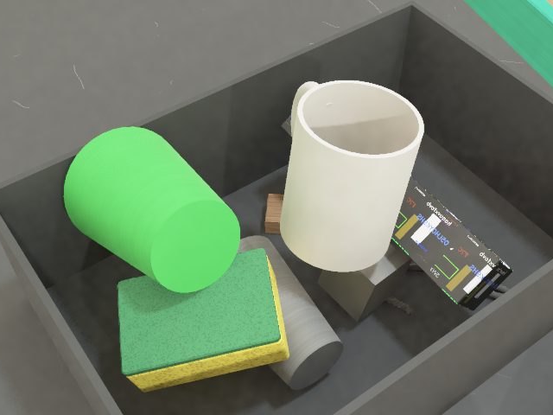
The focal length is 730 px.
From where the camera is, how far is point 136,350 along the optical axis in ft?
1.469

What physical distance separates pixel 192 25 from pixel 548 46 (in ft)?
4.046

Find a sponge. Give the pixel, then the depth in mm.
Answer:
(201,325), 448 mm

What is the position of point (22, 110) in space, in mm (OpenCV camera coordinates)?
(-244, -94, 707)

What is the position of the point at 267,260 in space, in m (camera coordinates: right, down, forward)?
(-0.006, 0.034, 0.469)

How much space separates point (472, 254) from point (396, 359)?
0.336 ft

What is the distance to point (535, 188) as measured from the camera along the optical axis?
0.588 m

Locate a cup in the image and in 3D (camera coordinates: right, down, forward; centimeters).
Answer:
[151,209], at (-7.4, 0.1, 43.4)

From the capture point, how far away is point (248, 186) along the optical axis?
0.638 metres

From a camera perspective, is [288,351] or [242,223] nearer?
[288,351]

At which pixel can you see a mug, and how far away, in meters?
[342, 185], 0.421 meters

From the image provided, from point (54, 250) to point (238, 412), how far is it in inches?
7.20

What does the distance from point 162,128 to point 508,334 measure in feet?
0.919

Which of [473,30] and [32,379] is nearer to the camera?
[32,379]

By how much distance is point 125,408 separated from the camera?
1.653ft

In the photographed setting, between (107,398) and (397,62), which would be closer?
(107,398)

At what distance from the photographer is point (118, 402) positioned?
0.507 m

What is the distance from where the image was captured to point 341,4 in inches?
32.36

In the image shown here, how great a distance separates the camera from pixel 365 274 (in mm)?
505

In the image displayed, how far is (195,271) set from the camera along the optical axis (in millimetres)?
450
